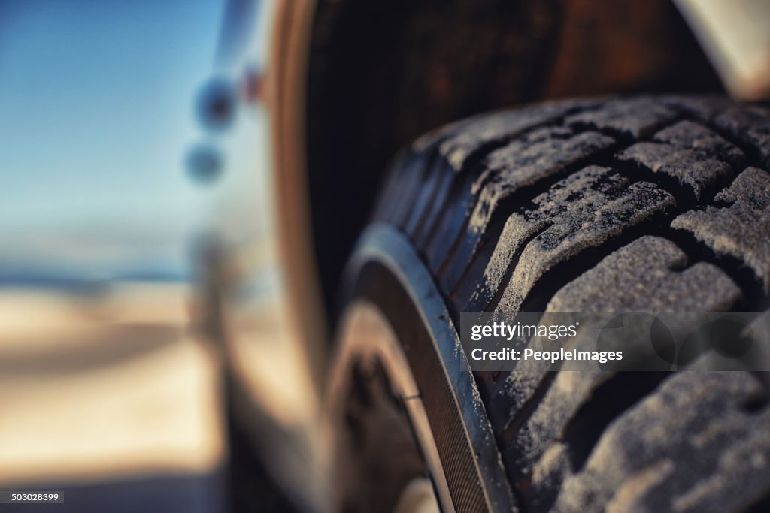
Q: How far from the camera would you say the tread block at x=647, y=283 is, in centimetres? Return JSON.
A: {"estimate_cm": 26.8}
